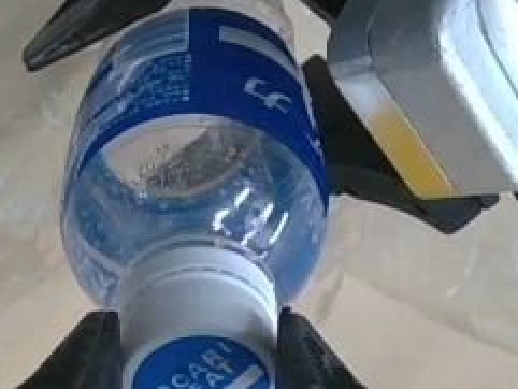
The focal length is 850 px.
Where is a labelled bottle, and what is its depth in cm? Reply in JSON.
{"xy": [196, 183], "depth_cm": 17.4}
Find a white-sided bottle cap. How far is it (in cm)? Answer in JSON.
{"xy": [196, 304], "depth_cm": 14.1}
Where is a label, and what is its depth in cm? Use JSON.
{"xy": [200, 387], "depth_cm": 14.0}
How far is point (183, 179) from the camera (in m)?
0.175
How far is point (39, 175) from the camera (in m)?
0.386
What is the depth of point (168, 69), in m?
0.192
